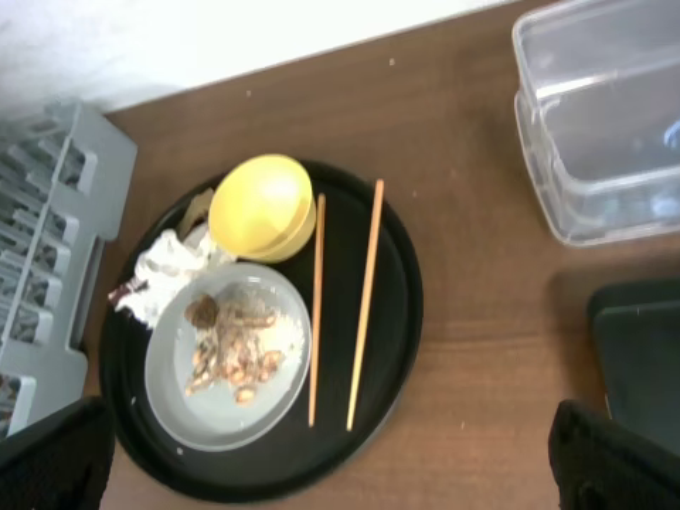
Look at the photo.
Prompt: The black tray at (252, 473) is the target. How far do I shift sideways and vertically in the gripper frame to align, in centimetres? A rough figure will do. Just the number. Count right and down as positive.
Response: -7, 28

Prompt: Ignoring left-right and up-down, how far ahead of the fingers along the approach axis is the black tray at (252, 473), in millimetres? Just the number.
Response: 222

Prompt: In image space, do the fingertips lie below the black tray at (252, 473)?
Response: no

